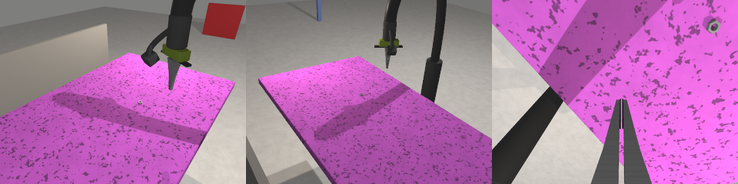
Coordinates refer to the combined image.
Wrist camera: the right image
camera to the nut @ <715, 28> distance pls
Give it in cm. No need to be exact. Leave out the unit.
19
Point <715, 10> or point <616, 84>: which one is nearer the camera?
point <715, 10>
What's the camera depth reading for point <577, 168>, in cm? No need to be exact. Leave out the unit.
137
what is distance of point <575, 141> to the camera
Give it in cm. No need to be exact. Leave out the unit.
120
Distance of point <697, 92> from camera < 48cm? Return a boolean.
True
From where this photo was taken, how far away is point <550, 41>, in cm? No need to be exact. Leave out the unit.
21
